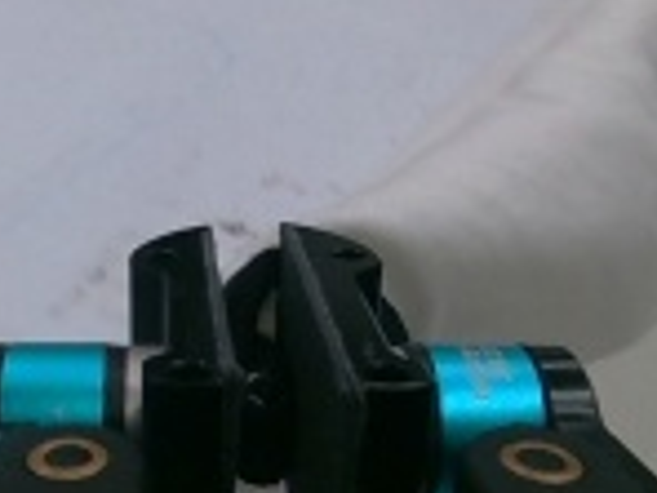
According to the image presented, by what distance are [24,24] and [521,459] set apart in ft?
1.287

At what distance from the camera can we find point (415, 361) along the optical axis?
0.291ft

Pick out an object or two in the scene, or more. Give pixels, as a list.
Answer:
- cloth [597,148]

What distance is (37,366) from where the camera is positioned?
88mm

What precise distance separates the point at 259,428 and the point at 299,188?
246 millimetres

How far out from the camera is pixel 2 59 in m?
0.391

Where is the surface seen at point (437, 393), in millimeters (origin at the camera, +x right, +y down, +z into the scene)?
(9, 13, 88)

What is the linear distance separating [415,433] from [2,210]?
0.836 ft

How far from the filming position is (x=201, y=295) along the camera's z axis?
0.095 m

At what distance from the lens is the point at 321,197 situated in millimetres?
339

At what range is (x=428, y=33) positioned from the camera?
1.514 feet

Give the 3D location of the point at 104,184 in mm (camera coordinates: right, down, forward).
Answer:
(-78, -22, 328)

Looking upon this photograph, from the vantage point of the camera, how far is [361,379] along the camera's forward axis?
0.274 ft

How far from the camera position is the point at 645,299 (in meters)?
0.205
